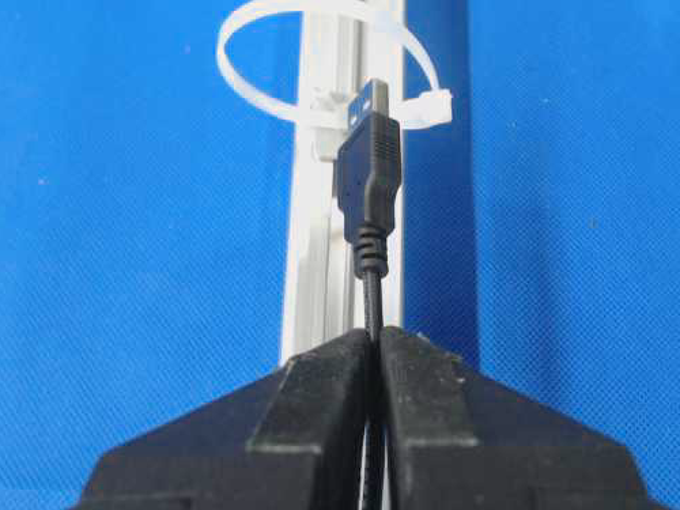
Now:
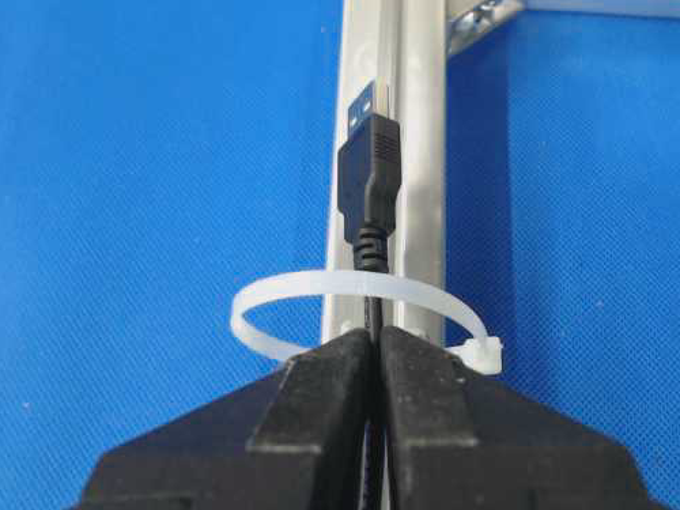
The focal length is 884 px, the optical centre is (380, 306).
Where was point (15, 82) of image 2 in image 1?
out of view
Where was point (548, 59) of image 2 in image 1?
out of view
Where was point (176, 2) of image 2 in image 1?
out of view
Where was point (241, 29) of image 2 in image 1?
out of view
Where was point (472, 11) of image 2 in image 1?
out of view
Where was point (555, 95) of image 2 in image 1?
out of view
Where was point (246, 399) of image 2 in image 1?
on the gripper
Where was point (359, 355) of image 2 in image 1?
on the gripper
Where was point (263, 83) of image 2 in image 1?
out of view
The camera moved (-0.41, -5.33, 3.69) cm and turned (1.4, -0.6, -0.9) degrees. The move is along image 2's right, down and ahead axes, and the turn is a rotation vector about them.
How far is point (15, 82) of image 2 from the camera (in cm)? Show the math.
In image 1: out of view, so can't triangulate
Depth: about 26.2 cm
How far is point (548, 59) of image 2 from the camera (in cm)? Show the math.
In image 1: out of view, so can't triangulate
Depth: about 26.8 cm
